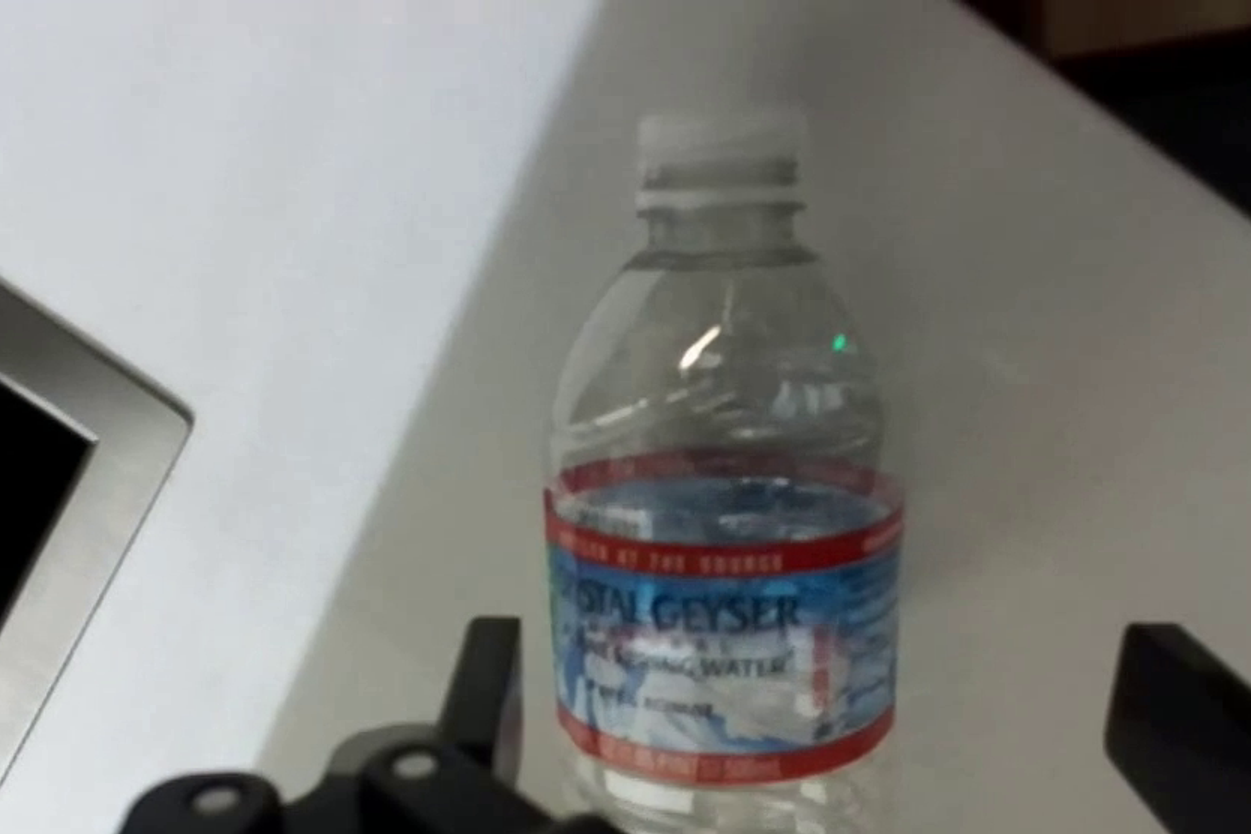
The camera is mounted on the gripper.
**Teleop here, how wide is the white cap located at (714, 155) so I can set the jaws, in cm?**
1.4 cm.

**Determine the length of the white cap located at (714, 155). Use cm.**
2.5 cm.

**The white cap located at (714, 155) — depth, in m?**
0.169 m.

